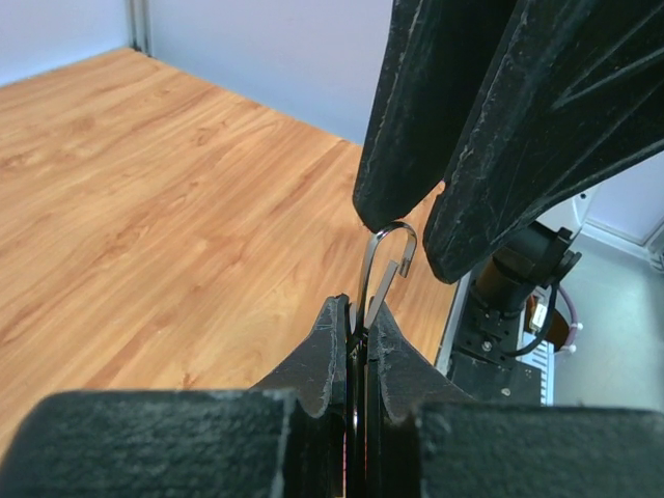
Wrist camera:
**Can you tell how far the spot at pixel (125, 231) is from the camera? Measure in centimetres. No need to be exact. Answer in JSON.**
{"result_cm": 52}

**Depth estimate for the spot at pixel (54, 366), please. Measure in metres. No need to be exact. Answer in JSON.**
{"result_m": 0.39}

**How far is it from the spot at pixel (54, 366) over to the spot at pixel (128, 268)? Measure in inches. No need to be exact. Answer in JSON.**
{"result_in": 5}

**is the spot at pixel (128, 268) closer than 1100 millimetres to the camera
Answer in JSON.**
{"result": true}

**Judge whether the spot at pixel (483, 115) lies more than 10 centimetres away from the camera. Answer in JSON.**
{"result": false}

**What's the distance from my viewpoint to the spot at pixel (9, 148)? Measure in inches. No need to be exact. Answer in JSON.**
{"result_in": 23}

